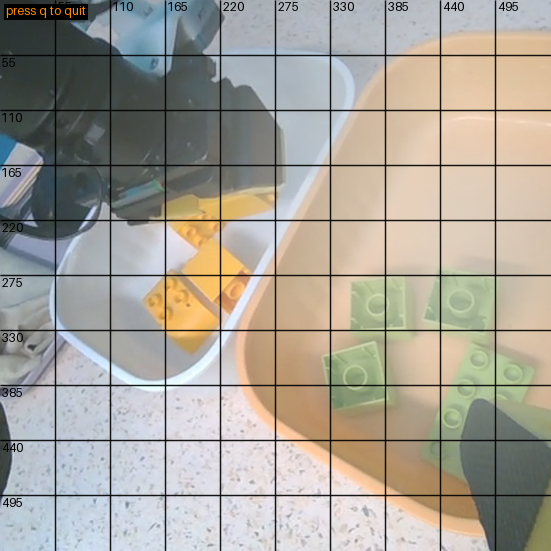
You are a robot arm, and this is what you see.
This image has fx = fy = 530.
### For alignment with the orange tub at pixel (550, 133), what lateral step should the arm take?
Maybe 188mm to the right.

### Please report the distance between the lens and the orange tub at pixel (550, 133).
About 310mm.

